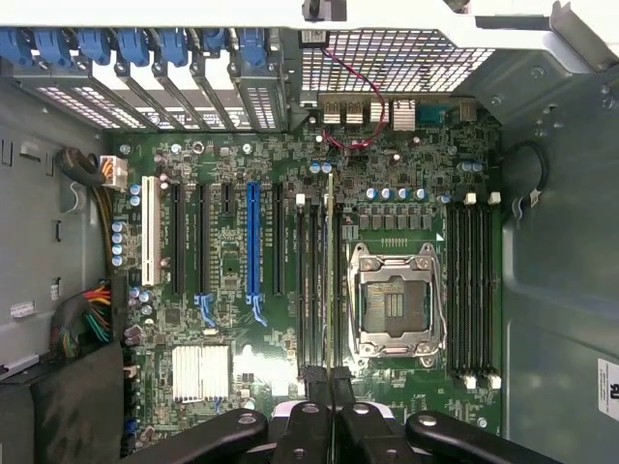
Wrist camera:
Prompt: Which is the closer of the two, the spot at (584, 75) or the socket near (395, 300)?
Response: spot at (584, 75)

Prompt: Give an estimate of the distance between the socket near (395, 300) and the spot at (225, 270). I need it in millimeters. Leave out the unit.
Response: 141

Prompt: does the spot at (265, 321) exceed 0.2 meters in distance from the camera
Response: Yes

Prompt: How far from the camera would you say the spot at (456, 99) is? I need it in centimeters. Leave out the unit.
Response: 29.0

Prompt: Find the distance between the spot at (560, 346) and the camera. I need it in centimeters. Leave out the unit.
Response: 24.9

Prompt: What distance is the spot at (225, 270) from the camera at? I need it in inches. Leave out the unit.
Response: 12.3

